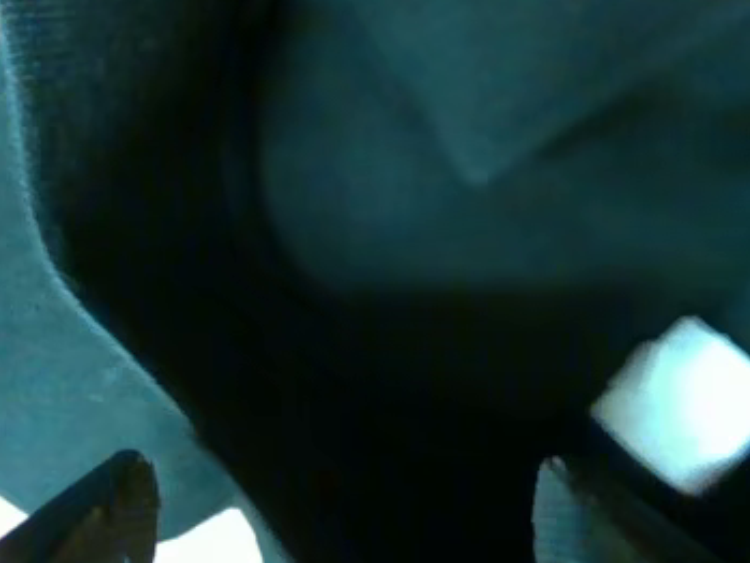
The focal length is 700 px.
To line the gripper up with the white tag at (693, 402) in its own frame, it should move 3.1 inches to the right and 1.1 inches down.
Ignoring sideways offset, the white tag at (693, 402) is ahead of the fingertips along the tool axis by 2.1 inches.
